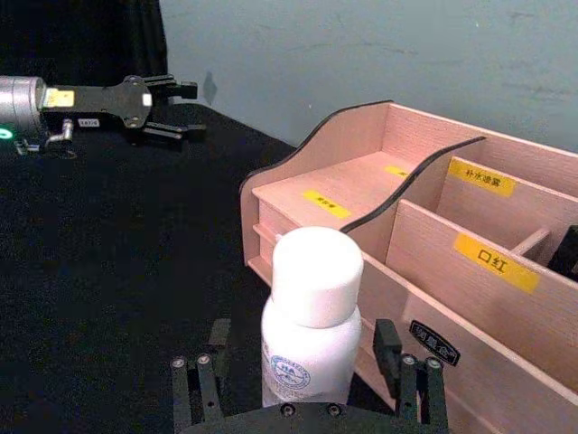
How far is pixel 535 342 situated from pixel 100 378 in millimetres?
281

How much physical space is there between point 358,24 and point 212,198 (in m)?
0.30

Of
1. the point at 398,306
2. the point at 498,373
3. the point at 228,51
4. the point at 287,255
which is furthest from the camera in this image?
the point at 228,51

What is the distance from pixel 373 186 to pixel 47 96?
31.9 centimetres

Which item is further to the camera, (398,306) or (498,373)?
(398,306)

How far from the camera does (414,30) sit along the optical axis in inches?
16.02

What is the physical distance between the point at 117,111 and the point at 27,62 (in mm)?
601

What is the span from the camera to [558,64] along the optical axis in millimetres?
317

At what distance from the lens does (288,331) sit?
0.458 feet

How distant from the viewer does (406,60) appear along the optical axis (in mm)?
426

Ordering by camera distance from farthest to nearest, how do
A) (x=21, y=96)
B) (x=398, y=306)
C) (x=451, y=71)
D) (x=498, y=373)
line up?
(x=451, y=71) > (x=21, y=96) > (x=398, y=306) > (x=498, y=373)

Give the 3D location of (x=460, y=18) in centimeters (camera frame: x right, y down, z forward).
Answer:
(18.0, -20.6, 36.5)

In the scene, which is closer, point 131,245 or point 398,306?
point 398,306

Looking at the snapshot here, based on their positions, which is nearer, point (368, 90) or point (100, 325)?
point (100, 325)

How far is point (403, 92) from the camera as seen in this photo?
44.4 cm

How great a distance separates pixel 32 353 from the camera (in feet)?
0.86

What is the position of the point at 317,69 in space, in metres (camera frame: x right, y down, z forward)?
(0.047, -0.226, 0.542)

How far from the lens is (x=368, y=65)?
47.1cm

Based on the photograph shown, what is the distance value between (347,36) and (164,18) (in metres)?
0.60

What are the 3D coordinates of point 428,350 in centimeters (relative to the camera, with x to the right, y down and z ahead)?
(8.0, 7.5, 20.0)

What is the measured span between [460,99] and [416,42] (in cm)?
8.5

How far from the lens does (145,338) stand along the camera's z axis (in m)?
0.28

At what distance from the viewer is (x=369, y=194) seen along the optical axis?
0.31 m
